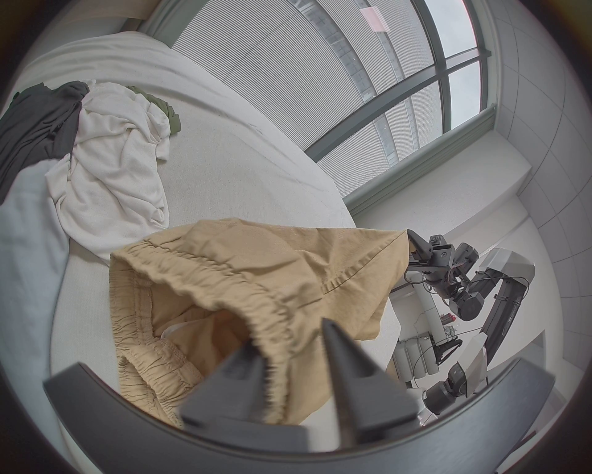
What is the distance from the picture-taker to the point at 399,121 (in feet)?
3.693

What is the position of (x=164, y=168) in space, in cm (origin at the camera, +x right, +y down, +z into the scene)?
(-20.1, -10.5, 19.1)

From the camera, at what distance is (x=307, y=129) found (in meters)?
1.203

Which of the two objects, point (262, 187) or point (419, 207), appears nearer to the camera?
point (262, 187)

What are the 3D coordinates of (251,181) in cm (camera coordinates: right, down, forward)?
(-10.5, -13.4, 36.5)

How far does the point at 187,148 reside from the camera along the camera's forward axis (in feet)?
0.804

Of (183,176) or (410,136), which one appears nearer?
(183,176)

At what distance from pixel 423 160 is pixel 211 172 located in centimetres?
213.6

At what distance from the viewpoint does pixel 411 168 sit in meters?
1.504

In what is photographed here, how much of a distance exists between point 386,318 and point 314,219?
0.676m

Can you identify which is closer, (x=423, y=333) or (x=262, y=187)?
(x=262, y=187)

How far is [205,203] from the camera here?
0.753ft

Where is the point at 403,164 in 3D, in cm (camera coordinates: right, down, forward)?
(120.4, -81.3, 147.3)

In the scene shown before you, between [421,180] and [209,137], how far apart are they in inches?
90.48

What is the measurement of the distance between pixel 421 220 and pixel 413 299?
4.001ft

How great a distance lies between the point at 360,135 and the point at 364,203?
87.2 centimetres

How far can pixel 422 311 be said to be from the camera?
182.9cm

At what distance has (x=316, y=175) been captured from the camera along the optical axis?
3.318 ft

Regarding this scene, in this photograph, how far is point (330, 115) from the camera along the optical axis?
3.706ft

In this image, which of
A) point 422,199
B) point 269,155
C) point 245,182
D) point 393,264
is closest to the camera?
point 393,264

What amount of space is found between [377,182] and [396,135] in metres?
0.558

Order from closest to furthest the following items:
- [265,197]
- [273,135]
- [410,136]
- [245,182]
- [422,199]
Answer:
[245,182] → [265,197] → [273,135] → [410,136] → [422,199]

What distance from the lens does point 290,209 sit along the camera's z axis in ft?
1.468
